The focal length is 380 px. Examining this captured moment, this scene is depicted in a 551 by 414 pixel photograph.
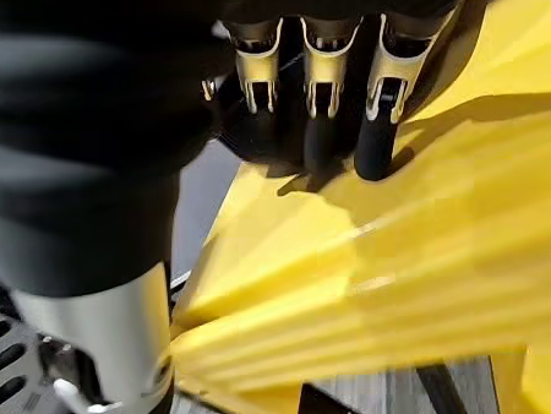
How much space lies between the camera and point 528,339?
0.348 ft

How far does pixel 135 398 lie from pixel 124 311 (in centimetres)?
3.0

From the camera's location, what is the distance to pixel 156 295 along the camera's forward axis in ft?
0.26

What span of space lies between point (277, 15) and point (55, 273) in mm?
63

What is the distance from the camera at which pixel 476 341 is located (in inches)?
4.32

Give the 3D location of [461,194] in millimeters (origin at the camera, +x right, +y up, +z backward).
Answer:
(49, 3, -99)

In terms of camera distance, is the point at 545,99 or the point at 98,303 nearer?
the point at 98,303

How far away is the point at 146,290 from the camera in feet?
0.25

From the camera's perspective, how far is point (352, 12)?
79 mm

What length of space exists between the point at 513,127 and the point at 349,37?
2.15 inches

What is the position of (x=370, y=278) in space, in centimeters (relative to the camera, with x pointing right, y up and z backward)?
(2.7, -2.1, -11.0)

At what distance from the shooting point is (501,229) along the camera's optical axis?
0.09 meters

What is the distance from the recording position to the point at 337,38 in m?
0.12

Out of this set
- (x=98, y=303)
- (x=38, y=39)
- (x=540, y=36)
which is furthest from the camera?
(x=540, y=36)

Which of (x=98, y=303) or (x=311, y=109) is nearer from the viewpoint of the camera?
(x=98, y=303)

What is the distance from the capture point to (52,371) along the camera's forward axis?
0.277 feet

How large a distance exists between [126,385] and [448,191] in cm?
9.2

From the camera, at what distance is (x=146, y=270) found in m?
0.07

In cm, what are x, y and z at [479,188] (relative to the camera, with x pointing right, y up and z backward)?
(5.3, 0.5, -9.7)

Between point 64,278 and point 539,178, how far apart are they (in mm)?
102

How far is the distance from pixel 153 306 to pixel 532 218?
87 millimetres

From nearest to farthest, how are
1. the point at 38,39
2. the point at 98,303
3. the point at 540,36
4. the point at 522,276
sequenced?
the point at 38,39, the point at 98,303, the point at 522,276, the point at 540,36
